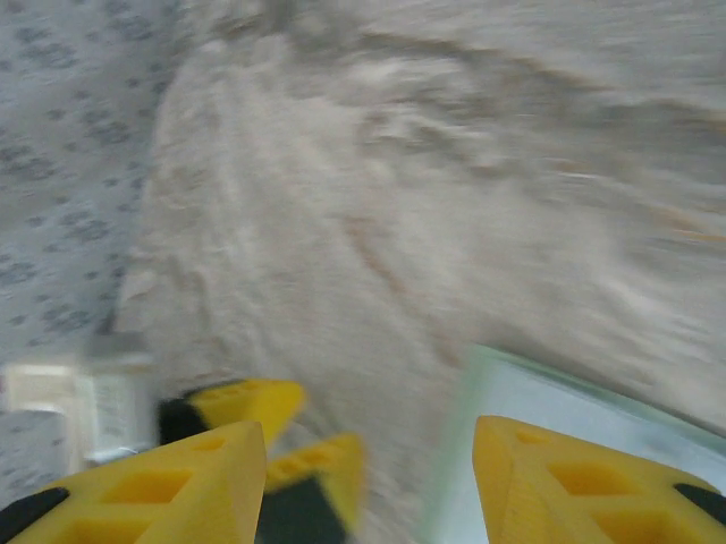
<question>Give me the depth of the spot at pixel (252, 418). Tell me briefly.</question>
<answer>Maybe 25.9 centimetres.</answer>
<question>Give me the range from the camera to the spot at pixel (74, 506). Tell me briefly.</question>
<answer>Estimated at 6.1 centimetres.</answer>
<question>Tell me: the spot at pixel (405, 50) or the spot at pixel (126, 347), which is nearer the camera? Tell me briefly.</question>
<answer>The closer one is the spot at pixel (126, 347).</answer>
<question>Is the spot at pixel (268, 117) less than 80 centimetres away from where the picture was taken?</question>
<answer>yes</answer>
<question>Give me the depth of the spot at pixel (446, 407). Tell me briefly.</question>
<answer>Around 22.9 centimetres.</answer>
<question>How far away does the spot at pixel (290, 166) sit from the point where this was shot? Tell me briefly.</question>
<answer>About 32.4 centimetres from the camera.</answer>
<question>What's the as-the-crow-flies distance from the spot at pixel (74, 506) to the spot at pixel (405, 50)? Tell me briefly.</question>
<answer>About 26.8 centimetres, straight-line.</answer>
